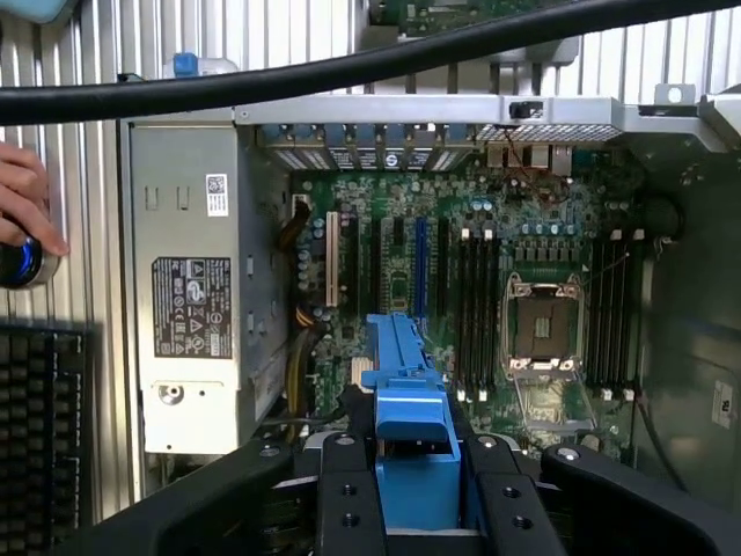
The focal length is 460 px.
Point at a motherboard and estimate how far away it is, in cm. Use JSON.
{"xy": [507, 254], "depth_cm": 42.5}
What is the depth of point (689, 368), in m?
0.36
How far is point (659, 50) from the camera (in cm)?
42.4
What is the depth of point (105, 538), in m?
0.07
